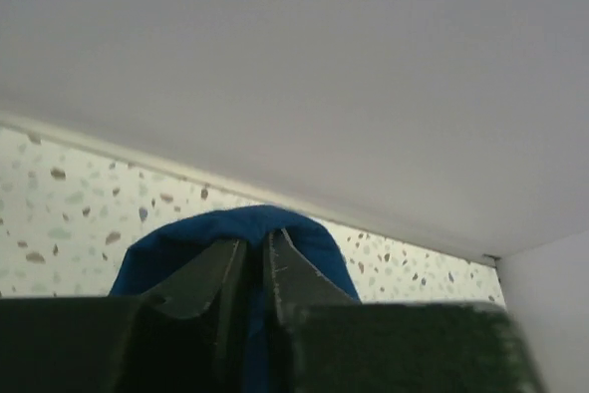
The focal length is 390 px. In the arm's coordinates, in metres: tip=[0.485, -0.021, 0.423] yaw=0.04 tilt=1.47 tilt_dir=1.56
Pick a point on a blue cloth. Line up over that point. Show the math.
Blue cloth: pixel (238, 231)
Spot straight below the gripper: (97, 361)
Error right in the image ≈ -0.016 m, after correcting for the viewing angle (in raw pixels, the point is right of the landing spot)
Error up in the image ≈ -0.016 m, after correcting for the viewing angle (in raw pixels, the point is above the landing spot)
Image right, in the arm's axes = (cos(yaw), sin(yaw)) = (cos(0.04), sin(0.04)) = (0.999, 0.040)
Image up, in the arm's axes = (-sin(yaw), cos(yaw)) = (-0.040, 0.999)
Move = error right × image right + error up × image up = -0.016 × (0.999, 0.040) + (-0.016) × (-0.040, 0.999) = (-0.015, -0.017) m
Target = tip + move = (0.485, -0.021) + (-0.015, -0.017) = (0.470, -0.038) m
Distance to move = √((-0.015)² + (-0.017)²) = 0.023 m
Lined up before the move (within 0.02 m)? 0.023 ≥ 0.02, so no
